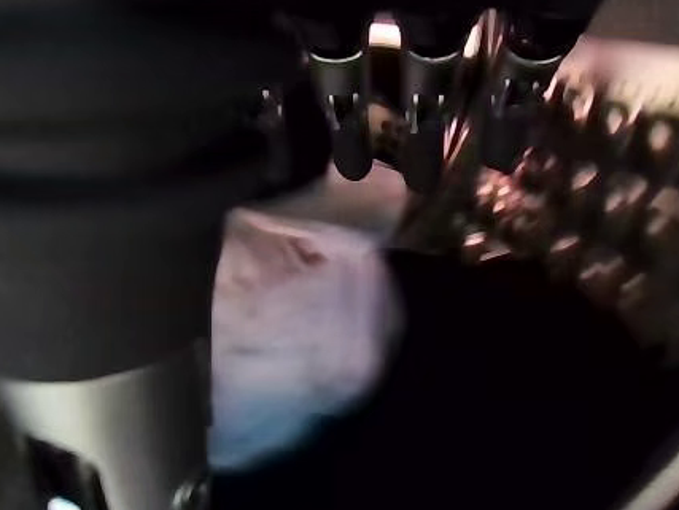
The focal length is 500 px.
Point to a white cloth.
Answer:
(293,337)

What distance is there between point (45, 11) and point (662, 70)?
0.560ft

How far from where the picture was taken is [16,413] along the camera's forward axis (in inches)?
2.65

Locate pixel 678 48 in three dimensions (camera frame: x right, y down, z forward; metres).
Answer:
(0.101, -0.061, 0.152)

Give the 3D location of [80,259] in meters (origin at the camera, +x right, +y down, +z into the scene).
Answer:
(-0.028, 0.001, 0.055)

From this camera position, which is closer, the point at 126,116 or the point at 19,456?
the point at 126,116

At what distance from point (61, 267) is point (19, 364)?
0.056 ft

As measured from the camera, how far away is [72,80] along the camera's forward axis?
1.74 inches

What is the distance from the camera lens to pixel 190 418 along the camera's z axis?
0.250 feet

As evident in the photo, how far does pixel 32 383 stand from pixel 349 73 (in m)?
0.100

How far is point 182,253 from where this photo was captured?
61 millimetres

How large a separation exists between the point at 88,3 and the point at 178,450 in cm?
6.1

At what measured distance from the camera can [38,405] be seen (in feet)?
0.217

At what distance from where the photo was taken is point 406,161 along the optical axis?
0.156 meters

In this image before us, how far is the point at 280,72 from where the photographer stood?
0.055 meters

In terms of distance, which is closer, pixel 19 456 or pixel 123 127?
pixel 123 127

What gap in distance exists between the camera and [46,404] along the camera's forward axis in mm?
66
